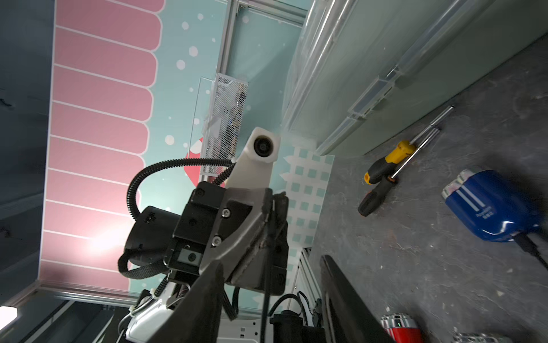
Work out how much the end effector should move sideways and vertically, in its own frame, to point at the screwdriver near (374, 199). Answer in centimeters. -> 20.2 to the right, 13.3 down
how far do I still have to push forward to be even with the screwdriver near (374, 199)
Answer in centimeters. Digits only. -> 24.7
